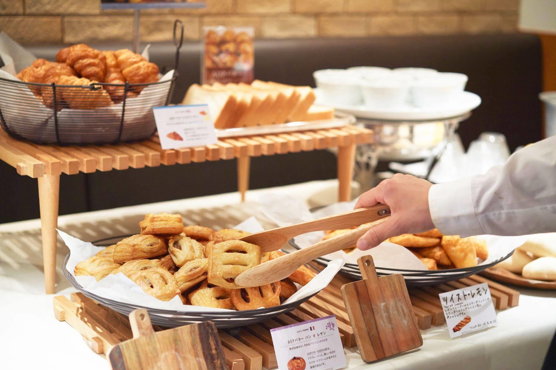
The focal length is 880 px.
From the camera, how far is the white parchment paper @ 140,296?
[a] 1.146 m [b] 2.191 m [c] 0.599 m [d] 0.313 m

[a] 1.146 m

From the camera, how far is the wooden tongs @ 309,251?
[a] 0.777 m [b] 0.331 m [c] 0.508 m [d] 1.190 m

[d] 1.190 m

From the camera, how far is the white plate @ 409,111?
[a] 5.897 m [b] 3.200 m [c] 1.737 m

[c] 1.737 m

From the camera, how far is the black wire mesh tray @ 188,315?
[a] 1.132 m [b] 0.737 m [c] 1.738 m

[a] 1.132 m

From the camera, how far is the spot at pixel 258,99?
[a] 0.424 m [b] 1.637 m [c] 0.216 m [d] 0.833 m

[b] 1.637 m

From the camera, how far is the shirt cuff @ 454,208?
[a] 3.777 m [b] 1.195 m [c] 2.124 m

[b] 1.195 m

